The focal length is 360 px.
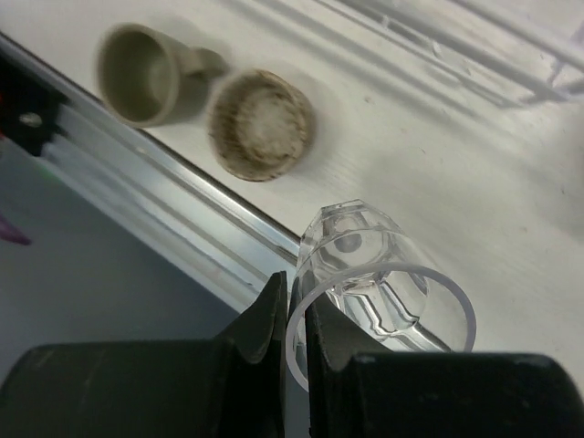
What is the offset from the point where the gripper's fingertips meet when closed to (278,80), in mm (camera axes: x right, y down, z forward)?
(-12, -111, 82)

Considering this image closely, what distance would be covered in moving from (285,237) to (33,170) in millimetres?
281

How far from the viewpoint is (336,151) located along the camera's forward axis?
0.27 metres

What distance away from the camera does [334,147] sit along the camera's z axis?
265 millimetres

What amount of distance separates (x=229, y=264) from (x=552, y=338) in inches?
10.01

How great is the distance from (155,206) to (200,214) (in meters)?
0.05

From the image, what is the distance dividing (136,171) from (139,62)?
0.10 metres

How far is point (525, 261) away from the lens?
244 mm

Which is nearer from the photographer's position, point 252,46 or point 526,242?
point 526,242

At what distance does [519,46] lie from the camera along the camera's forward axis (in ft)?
0.70

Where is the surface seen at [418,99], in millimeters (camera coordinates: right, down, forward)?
(80, -84, 239)

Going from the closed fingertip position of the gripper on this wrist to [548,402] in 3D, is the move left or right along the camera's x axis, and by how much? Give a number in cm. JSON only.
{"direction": "right", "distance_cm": 2.3}

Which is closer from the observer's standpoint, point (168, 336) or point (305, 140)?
point (305, 140)

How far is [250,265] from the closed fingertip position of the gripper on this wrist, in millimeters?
168

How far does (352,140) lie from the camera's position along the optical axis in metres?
0.26

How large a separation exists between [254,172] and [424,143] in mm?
120

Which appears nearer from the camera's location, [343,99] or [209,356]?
[209,356]

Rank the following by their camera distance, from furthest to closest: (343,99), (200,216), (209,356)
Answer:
1. (200,216)
2. (343,99)
3. (209,356)

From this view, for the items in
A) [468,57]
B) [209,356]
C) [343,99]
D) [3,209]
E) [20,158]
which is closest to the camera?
[209,356]

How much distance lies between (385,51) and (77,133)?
0.938 feet

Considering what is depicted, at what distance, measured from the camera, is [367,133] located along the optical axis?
0.26 metres

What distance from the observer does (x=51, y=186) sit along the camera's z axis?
0.36 m

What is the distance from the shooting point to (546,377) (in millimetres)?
32

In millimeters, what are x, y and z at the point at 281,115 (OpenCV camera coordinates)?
(-13, -82, 268)

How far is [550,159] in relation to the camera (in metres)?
0.22

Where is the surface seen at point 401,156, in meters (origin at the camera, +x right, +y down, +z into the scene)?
(0.072, -0.048, 0.252)

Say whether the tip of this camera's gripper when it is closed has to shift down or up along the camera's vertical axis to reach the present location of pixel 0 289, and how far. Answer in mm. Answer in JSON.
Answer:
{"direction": "down", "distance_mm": 49}
